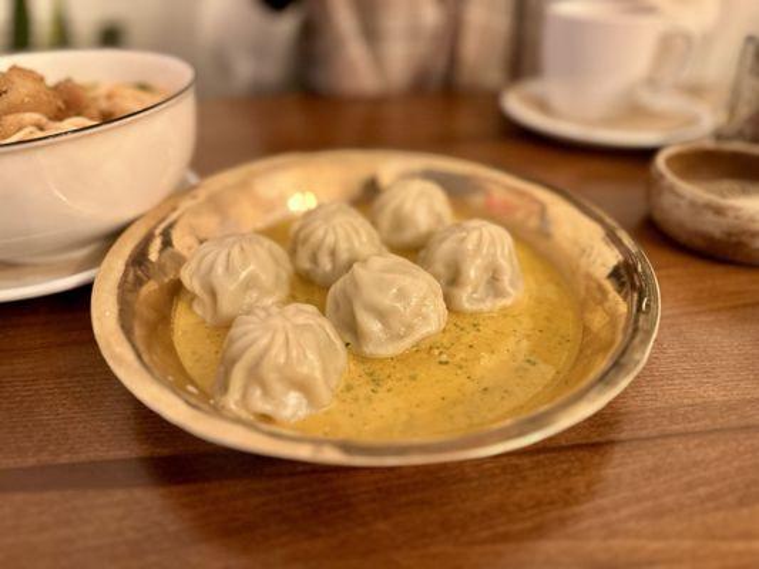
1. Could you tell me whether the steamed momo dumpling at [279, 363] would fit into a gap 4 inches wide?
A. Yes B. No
A
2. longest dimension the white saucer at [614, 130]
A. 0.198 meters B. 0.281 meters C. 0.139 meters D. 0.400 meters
C
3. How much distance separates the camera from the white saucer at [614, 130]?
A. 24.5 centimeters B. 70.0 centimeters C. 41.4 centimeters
B
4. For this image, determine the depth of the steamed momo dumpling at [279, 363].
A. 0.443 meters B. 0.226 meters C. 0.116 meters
A
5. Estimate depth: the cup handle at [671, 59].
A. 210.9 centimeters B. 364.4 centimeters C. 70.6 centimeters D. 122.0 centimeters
C
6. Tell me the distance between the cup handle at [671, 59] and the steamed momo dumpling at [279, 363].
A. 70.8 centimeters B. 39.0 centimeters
B
